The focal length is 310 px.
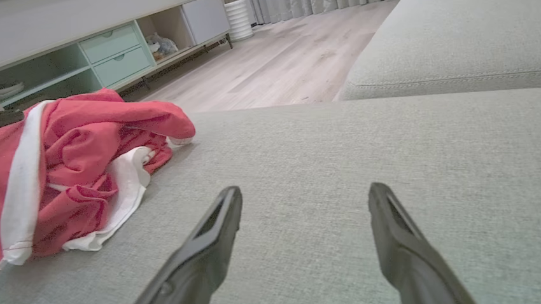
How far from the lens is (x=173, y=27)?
8.819 feet

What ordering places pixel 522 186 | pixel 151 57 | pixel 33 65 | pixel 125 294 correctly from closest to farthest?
pixel 522 186, pixel 125 294, pixel 33 65, pixel 151 57

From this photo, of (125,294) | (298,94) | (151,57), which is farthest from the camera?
(151,57)

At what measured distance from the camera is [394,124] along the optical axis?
287 millimetres

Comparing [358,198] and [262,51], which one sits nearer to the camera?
[358,198]

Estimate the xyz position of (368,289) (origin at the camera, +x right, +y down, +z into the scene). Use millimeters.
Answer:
(49, 69, 151)

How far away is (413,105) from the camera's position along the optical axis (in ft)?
1.03

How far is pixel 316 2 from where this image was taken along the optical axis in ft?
11.60

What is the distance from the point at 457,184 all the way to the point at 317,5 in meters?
3.76

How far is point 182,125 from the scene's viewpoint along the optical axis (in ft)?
1.21

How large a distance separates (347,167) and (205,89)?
76.26 inches

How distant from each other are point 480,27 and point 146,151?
559 mm

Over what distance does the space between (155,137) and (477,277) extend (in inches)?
13.09

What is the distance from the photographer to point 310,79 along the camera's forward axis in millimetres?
1686

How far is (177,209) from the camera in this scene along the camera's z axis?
0.881ft

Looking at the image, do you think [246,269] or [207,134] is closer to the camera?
[246,269]

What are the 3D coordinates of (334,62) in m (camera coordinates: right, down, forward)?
(0.374, -0.522, 1.829)

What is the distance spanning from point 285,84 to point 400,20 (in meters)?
1.05

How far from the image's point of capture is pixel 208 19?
2793mm

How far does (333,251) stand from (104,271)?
6.65 inches

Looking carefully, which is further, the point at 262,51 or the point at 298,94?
the point at 262,51

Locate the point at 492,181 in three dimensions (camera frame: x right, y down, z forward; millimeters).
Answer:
(138, 18, 181)

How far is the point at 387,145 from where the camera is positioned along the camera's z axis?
25.3cm
